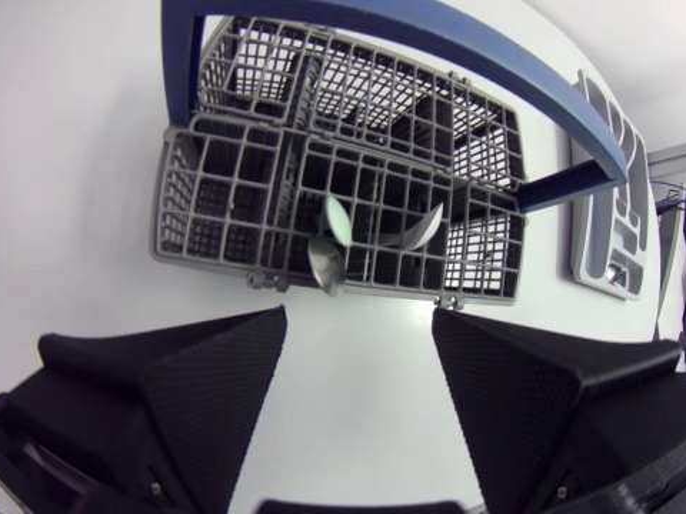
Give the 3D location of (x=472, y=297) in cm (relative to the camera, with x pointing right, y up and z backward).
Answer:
(7.6, -2.5, -18.1)

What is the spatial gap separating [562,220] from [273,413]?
0.439 m

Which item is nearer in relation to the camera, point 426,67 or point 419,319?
point 426,67

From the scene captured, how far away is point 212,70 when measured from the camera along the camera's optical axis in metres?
0.142

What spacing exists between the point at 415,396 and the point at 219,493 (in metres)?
0.268

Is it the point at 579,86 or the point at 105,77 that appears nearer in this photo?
the point at 105,77

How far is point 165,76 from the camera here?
0.091 metres

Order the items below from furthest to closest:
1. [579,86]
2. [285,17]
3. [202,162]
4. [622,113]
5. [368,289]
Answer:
[622,113]
[579,86]
[368,289]
[202,162]
[285,17]

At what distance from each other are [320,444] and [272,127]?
271 mm

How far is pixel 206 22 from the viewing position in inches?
9.74

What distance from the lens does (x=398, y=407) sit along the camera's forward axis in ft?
0.968

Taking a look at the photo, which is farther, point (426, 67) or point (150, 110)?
point (150, 110)

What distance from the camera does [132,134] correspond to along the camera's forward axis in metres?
0.228

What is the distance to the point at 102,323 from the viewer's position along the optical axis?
216 mm

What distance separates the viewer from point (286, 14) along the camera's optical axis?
0.202 ft

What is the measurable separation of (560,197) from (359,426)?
0.850ft

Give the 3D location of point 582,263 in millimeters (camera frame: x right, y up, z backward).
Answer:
(323, -15, -352)

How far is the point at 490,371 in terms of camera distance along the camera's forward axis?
74 mm

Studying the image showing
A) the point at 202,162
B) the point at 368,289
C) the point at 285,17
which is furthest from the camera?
the point at 368,289

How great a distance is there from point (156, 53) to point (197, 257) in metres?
0.248

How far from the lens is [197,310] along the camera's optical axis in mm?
244

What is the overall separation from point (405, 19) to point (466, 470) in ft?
1.444

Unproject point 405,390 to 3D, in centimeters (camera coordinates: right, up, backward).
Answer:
(6.0, -13.3, -29.8)
